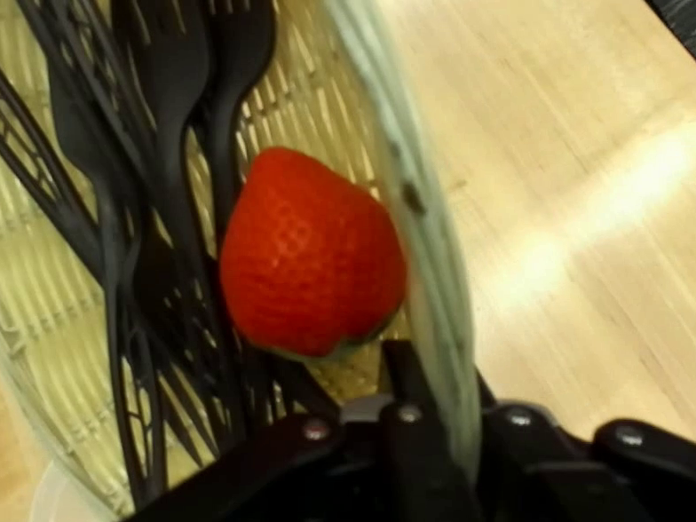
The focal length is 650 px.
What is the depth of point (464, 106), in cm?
41.4
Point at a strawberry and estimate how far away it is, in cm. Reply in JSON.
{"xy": [312, 253], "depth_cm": 15.2}
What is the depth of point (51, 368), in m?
0.219
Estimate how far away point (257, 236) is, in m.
0.156
